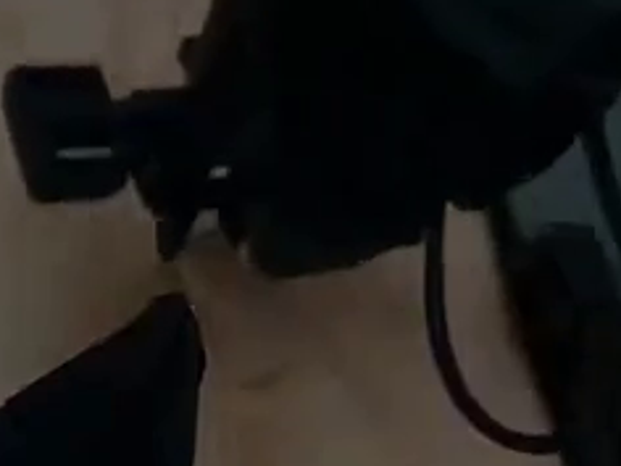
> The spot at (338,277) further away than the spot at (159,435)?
yes
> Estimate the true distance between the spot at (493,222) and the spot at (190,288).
17.3 cm
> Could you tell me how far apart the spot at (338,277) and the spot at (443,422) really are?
8.5 cm
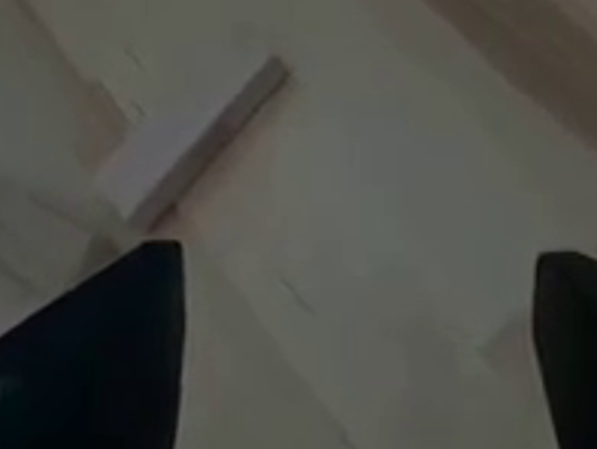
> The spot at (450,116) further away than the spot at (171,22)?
no
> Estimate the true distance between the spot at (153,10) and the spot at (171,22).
1.1 cm
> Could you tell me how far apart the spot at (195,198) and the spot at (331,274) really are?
5.9 cm
